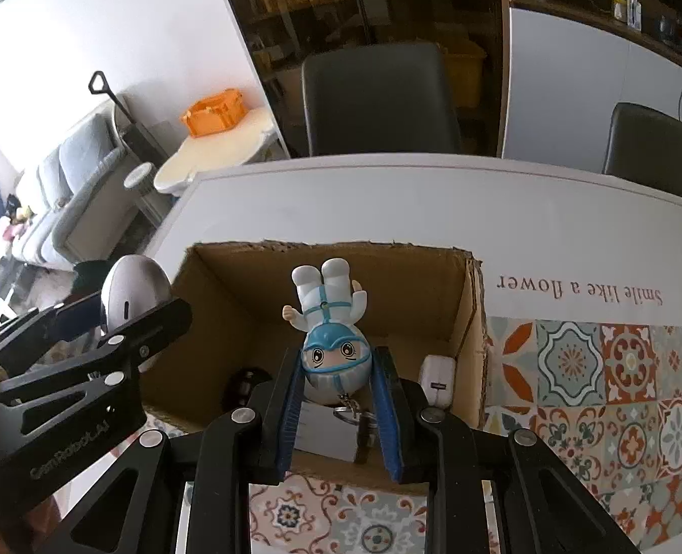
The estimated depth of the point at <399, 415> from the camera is 7.7 cm.
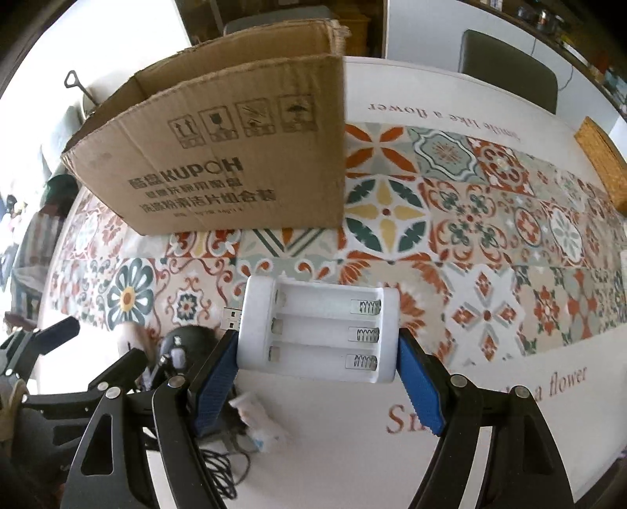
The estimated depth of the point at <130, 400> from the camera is 6.1 cm.
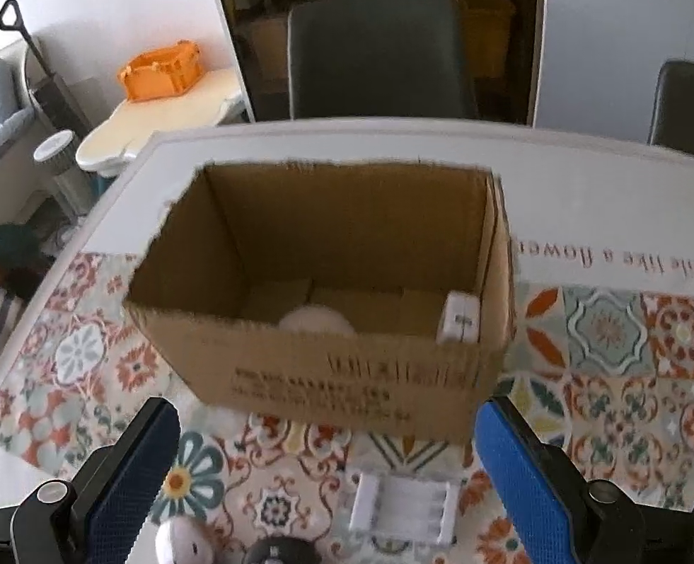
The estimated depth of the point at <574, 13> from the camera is 75.0 cm.
